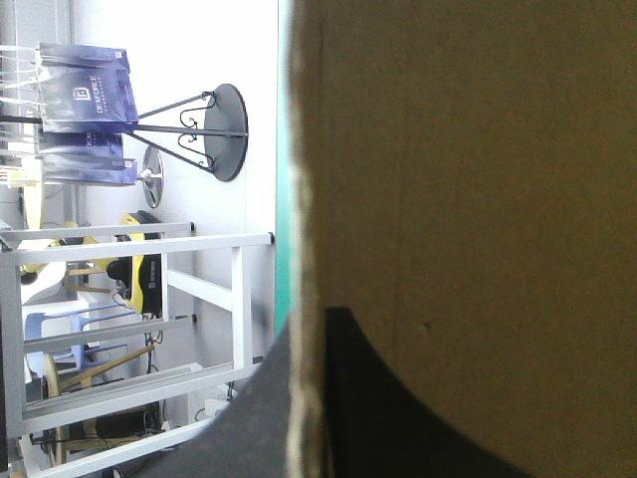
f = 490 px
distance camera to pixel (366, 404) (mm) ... 76
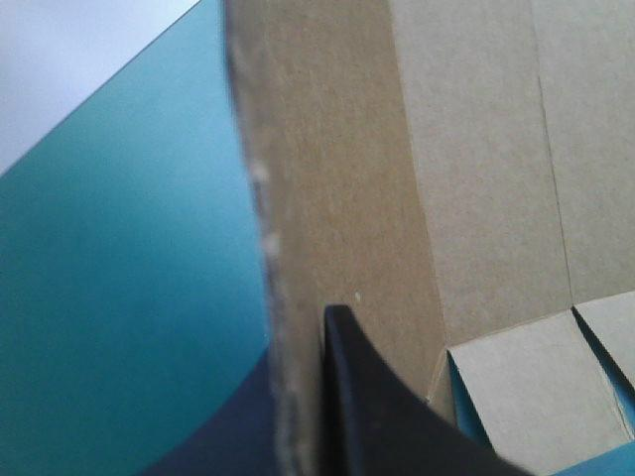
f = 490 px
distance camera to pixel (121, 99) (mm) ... 447
